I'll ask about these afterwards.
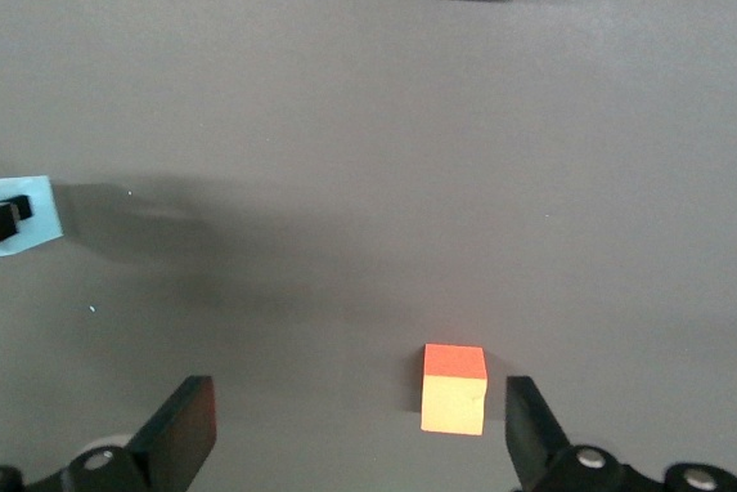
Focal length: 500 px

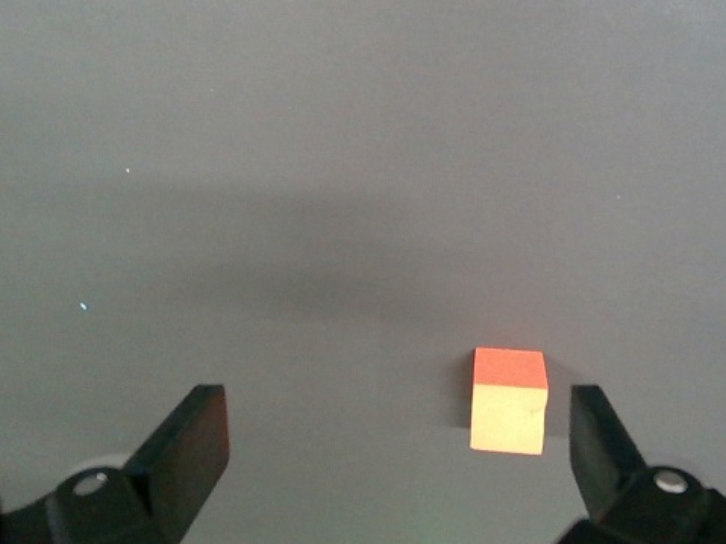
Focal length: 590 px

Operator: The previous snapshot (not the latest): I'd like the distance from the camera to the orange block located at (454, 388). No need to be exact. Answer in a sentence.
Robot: It's about 46 cm away.
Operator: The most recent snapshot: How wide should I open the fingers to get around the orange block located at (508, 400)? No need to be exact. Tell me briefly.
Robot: Around 6 cm, I'd say.
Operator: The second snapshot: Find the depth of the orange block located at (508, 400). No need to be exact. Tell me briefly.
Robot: About 47 cm.
